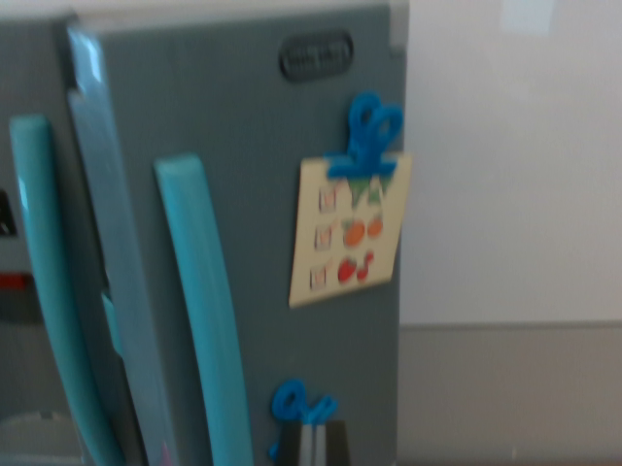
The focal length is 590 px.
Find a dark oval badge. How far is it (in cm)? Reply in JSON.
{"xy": [317, 55], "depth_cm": 27.5}
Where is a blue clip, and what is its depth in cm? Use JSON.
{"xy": [368, 136], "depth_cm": 30.0}
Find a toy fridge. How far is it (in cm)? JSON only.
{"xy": [243, 126], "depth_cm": 25.9}
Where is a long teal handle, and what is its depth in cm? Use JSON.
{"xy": [204, 320], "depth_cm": 24.6}
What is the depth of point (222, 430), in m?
0.262
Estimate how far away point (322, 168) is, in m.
0.294
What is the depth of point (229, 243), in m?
0.270
